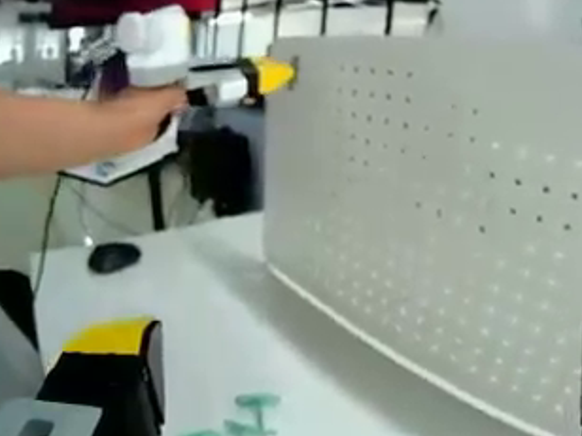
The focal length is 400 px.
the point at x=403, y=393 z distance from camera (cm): 40.5
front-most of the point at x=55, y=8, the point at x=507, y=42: point at x=507, y=42
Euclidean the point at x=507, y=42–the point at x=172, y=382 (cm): 47.5
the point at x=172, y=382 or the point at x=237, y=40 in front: point at x=172, y=382
